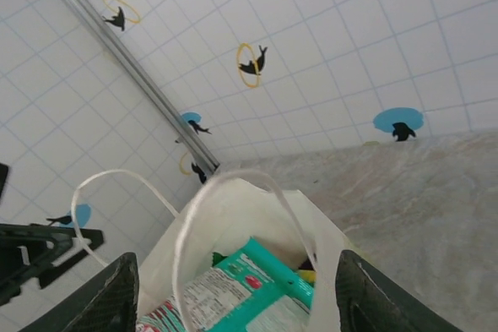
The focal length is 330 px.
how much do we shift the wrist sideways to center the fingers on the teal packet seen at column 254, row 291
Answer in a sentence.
It's 0.017 meters right.
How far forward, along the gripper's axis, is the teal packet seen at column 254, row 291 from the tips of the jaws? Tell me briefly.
0.139 meters from the fingertips.
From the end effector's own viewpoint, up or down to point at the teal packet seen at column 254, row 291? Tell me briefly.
Direction: down.
